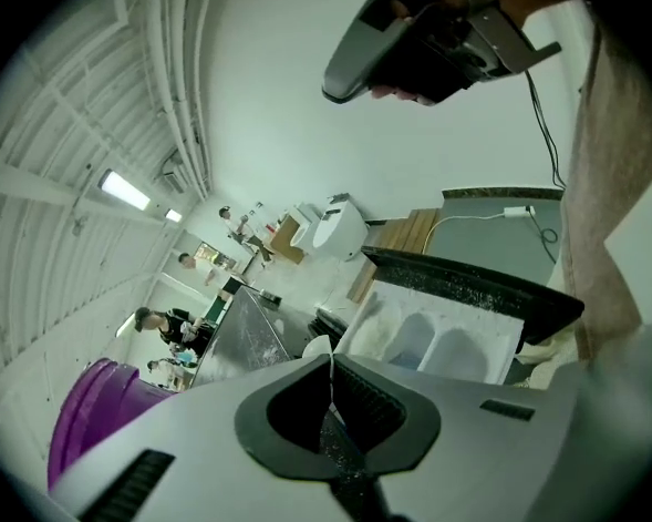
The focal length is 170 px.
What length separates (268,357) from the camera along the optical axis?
0.191m

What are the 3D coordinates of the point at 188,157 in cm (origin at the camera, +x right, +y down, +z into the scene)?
(-221.4, -170.9, 204.6)

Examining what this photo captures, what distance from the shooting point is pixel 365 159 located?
1.306 metres

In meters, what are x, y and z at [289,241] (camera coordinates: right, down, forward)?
(-0.622, -0.343, 2.808)

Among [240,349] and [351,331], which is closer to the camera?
[351,331]

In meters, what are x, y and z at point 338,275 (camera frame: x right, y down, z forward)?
(0.150, 0.178, 2.045)

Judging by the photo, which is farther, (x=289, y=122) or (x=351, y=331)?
(x=289, y=122)

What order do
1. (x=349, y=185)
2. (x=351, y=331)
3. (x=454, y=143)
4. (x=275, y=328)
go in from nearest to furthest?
(x=351, y=331) < (x=275, y=328) < (x=454, y=143) < (x=349, y=185)

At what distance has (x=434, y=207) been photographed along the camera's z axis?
4.301 feet

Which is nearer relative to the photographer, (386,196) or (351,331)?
(351,331)

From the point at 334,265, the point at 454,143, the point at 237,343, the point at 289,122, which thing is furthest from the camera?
the point at 334,265

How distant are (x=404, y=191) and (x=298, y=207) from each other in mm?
1485

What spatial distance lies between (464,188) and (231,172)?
11.747 ft

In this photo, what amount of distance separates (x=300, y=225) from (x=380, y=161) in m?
1.773

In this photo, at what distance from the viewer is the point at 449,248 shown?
931mm

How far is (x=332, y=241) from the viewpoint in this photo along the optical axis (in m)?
1.814

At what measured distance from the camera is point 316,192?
2.136m

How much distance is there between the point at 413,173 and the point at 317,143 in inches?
35.80

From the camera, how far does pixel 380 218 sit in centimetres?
191.0

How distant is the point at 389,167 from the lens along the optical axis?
49.38 inches

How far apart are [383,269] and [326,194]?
80.87 inches

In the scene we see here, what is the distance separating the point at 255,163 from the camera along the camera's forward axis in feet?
7.239

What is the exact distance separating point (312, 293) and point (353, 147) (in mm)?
1739
